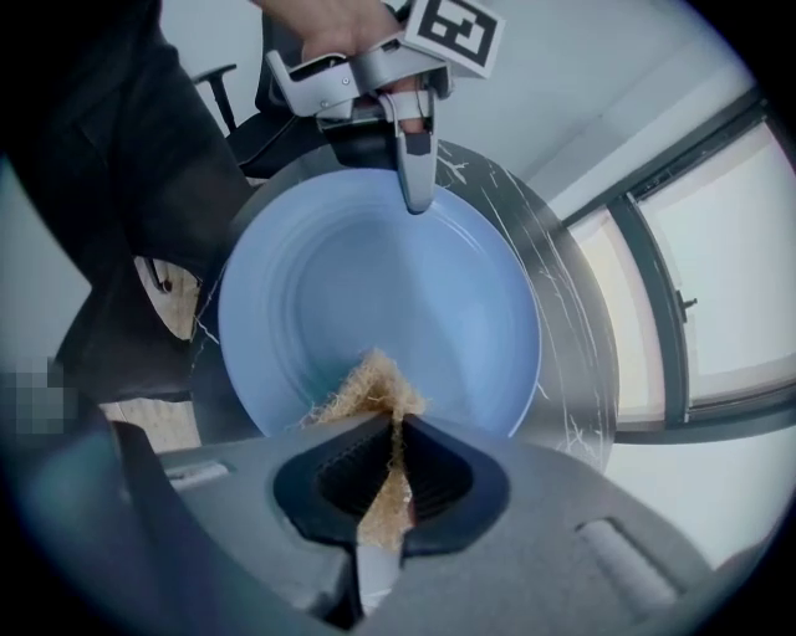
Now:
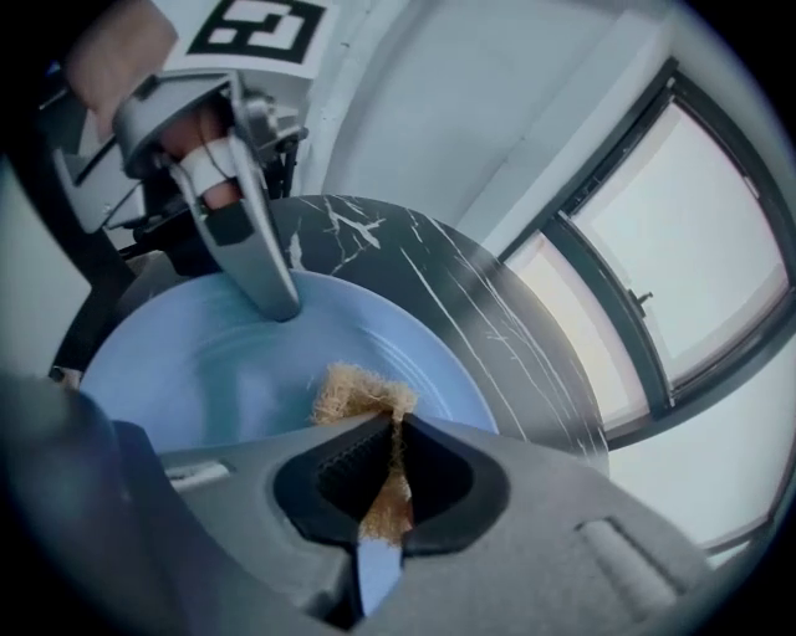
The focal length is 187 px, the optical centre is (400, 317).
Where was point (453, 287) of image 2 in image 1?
[521, 232]
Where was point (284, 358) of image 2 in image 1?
[413, 235]
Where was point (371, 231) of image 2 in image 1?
[459, 170]
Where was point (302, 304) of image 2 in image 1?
[427, 206]
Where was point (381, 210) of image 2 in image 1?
[465, 155]
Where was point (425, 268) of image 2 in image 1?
[500, 209]
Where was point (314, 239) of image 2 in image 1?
hidden
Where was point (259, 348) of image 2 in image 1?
[398, 226]
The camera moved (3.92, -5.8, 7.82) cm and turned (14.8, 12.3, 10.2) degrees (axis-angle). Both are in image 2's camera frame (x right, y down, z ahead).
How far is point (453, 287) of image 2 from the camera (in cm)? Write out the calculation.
In image 1: (521, 232)
Lens distortion: too large to triangulate
Depth: about 26.2 cm
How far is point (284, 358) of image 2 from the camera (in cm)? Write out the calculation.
In image 1: (413, 235)
Lens distortion: too large to triangulate
Depth: about 11.0 cm
